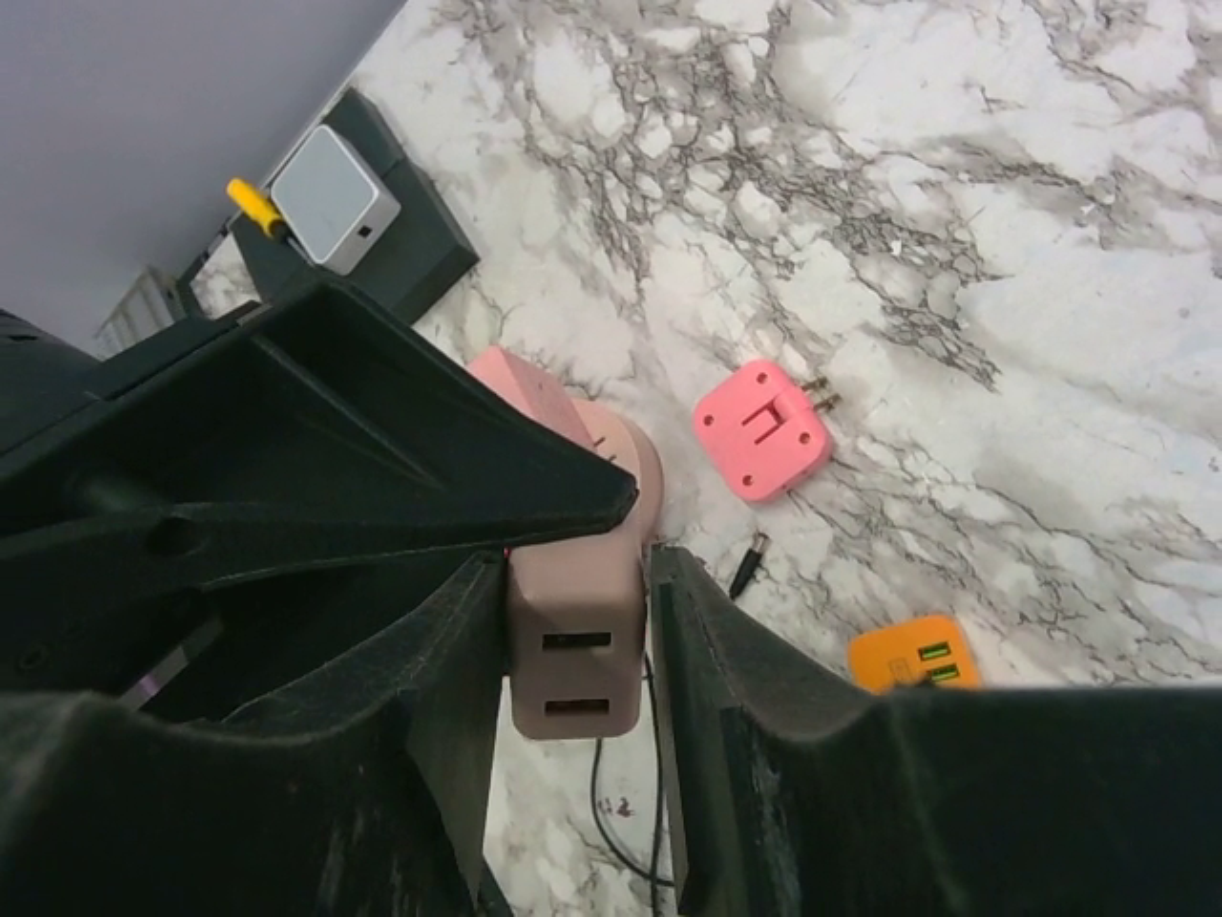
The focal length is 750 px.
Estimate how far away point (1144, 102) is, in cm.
35.1
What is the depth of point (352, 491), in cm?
13.9
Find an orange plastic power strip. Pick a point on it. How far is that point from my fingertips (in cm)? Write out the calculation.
Where the fingertips would meet: pixel (587, 562), depth ≈ 14.9 cm
Orange plastic power strip: pixel (919, 650), depth ≈ 32.2 cm
Ahead = object depth − fingertip depth = 32.2 − 14.9 = 17.3 cm
Right of the fingertips ≈ 13.6 cm
Down from the fingertips ≈ 6.1 cm
Distance = √(ahead² + right² + down²) = √(17.3² + 13.6² + 6.1²) = 22.8 cm
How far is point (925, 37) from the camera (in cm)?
40.6
